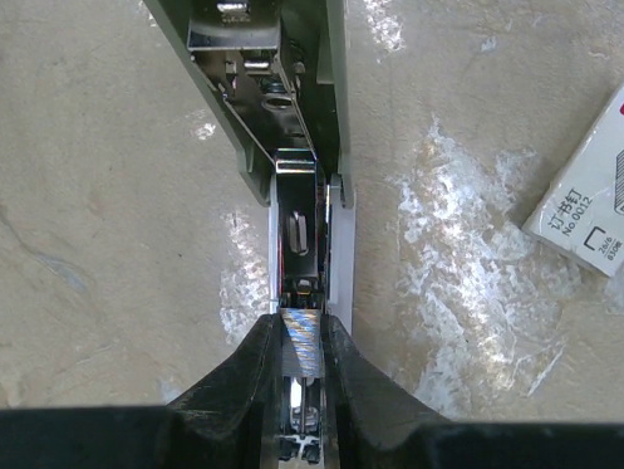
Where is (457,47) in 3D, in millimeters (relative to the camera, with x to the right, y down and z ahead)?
(47, -61, 165)

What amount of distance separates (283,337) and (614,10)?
0.144 m

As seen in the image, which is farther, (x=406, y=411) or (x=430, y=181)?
(x=430, y=181)

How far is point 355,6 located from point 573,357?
14.1cm

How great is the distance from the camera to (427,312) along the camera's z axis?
0.176 metres

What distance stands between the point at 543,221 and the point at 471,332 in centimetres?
4.7

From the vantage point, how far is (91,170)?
0.603 ft

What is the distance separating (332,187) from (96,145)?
96mm

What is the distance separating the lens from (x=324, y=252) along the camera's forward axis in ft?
0.469

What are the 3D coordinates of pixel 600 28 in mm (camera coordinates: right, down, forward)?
(91, -65, 159)

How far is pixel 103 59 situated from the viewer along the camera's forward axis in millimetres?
178

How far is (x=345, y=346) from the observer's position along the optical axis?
0.112 meters

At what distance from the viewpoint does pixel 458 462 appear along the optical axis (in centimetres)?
3.1

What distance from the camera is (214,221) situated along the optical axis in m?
0.181

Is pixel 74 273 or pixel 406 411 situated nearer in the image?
pixel 406 411

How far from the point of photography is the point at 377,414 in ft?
0.241

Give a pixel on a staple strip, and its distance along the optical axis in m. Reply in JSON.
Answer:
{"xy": [299, 347], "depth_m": 0.141}

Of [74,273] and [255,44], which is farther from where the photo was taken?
[74,273]
